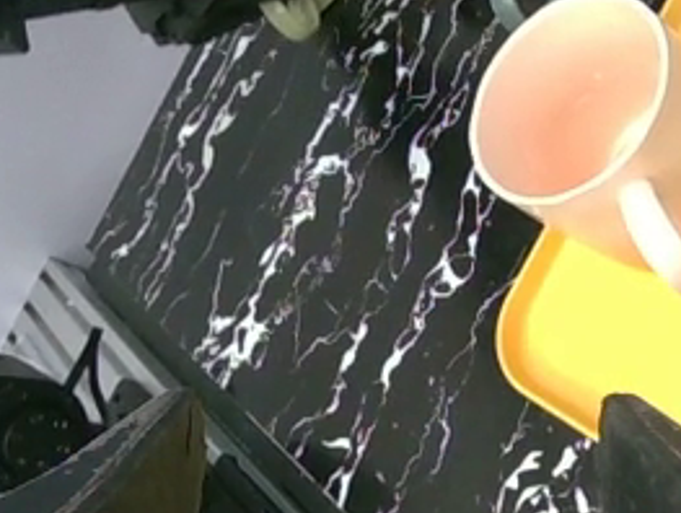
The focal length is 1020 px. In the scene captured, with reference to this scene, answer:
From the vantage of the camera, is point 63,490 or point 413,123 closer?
point 63,490

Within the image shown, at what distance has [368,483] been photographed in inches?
19.90

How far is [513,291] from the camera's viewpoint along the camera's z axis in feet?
1.508

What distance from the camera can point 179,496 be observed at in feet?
0.444

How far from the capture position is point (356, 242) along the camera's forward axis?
0.578 meters

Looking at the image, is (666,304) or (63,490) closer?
(63,490)

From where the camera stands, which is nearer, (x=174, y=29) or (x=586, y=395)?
(x=586, y=395)

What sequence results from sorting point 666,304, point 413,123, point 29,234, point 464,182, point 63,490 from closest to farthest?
point 63,490 → point 666,304 → point 464,182 → point 413,123 → point 29,234

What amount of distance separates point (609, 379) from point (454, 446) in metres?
0.089

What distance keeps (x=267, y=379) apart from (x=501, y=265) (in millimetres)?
172

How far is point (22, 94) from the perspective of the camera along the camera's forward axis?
31.18 inches

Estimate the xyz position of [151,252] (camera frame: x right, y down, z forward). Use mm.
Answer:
(-136, -2, 747)

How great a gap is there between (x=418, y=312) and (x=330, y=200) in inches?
4.61

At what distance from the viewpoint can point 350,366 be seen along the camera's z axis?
0.545 m

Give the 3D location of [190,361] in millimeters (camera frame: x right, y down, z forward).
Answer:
(-96, 68, 661)

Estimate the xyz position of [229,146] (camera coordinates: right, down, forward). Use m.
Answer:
(-0.077, -0.076, 0.717)

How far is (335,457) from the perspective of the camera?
529 millimetres

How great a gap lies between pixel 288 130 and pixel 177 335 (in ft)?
0.505

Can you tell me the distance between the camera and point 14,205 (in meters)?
0.820

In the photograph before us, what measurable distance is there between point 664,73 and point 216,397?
37.1cm

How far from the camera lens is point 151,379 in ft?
2.239

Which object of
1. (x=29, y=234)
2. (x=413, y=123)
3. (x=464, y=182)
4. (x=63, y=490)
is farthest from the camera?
(x=29, y=234)

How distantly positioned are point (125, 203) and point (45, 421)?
0.962ft
